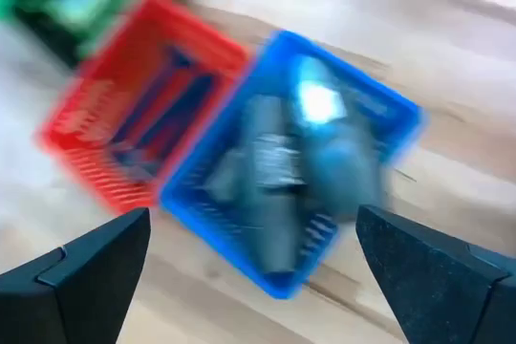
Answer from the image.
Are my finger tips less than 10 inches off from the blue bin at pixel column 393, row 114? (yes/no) Yes.
